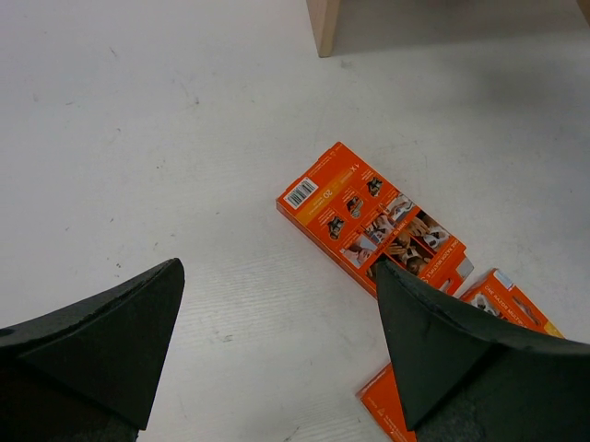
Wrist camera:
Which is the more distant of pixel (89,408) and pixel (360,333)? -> pixel (360,333)
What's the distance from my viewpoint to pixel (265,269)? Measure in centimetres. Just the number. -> 37.2
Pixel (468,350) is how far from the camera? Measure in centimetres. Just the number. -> 7.4
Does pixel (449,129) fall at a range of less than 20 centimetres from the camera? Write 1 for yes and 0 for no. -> 0
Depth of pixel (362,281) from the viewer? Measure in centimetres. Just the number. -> 35.4
